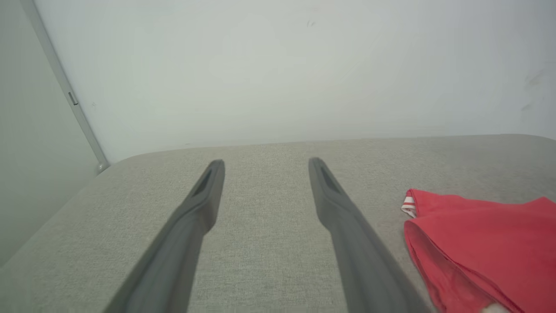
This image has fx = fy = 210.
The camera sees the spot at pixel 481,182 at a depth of 329 mm.
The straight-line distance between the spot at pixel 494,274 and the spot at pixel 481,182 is 211 mm.
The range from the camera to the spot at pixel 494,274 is 177 mm.
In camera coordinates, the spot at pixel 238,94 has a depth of 603 mm.
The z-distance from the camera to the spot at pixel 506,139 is 476 mm.
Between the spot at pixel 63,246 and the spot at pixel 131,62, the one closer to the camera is the spot at pixel 63,246.
